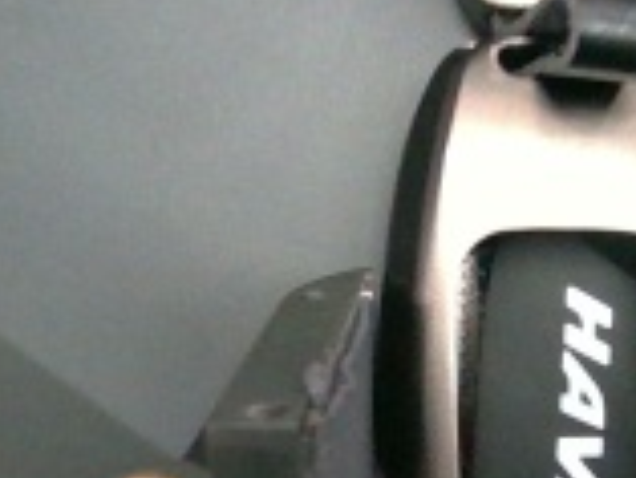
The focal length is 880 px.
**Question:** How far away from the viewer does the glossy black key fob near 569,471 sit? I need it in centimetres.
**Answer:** 8.4

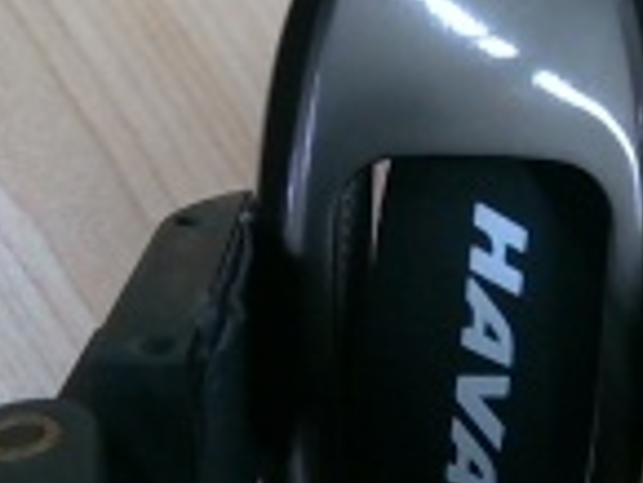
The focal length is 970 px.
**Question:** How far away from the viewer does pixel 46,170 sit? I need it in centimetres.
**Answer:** 16.9

